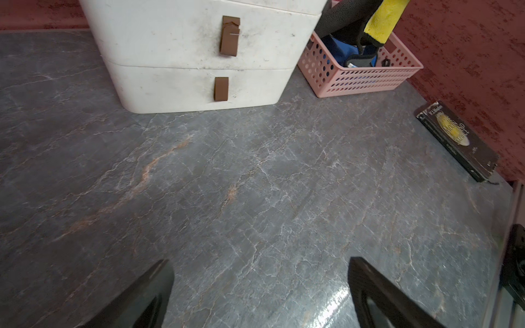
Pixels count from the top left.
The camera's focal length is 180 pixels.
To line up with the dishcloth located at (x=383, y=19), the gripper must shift right.
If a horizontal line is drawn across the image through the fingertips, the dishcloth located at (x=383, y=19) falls above it.
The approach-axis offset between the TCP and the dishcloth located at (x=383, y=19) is 34.7 cm.
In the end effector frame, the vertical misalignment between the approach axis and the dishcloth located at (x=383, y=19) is 15.5 cm up.
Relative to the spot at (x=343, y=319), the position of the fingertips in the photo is higher.
